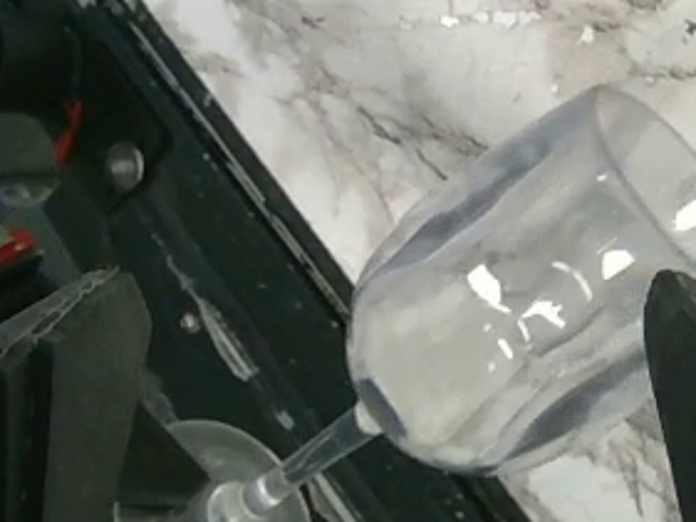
Question: Which of the point at (x=226, y=159) and the point at (x=600, y=330) is the camera farther from?
Answer: The point at (x=226, y=159).

Question: If I'm looking through this camera, how far away is the point at (x=231, y=221)? In m, please.
Answer: 0.553 metres.

Question: Q: distance between the point at (x=130, y=251) and the point at (x=23, y=196)? In m, please.
Answer: 0.102 metres.

Question: Quick one: the point at (x=23, y=28) or the point at (x=6, y=303), which is farther out from the camera?
Answer: The point at (x=23, y=28).

Question: distance from the point at (x=231, y=221) to the point at (x=23, y=28)? In m, please.
Answer: 0.164 metres.

Question: Kindly provide the distance between the point at (x=226, y=159) and the point at (x=600, y=330). In m, please.
Answer: 0.377 metres.

